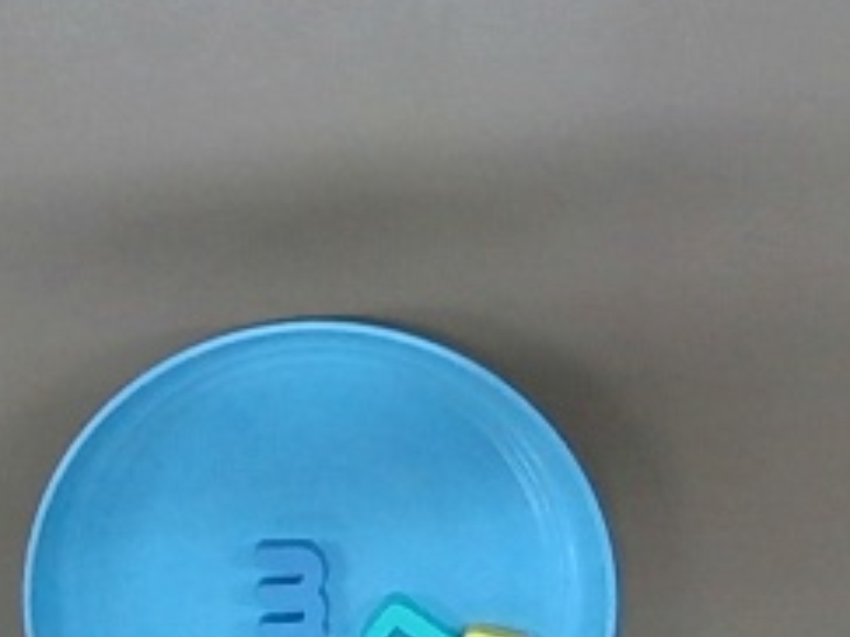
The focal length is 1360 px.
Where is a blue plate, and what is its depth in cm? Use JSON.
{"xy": [323, 561], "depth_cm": 46.4}
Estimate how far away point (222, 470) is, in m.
0.463
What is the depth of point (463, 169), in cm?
45.4
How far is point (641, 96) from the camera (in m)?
0.451
